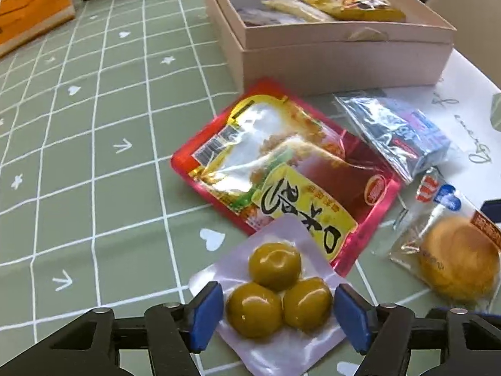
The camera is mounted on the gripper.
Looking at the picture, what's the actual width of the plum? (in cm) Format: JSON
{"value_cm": 2.7}
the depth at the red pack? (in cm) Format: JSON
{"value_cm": 19.0}
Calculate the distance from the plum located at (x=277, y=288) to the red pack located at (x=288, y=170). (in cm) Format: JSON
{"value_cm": 7.1}
